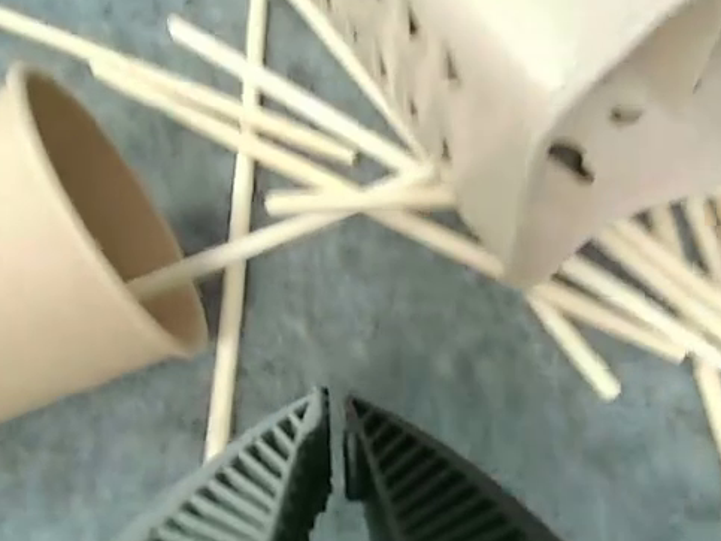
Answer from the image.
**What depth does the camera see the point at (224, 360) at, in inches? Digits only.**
7.5

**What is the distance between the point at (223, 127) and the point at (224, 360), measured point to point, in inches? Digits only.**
2.9

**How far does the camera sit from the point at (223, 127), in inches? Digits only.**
8.5

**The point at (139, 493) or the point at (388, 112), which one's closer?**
point at (139, 493)

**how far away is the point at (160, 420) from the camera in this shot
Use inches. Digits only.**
7.3

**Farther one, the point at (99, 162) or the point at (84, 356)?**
point at (99, 162)

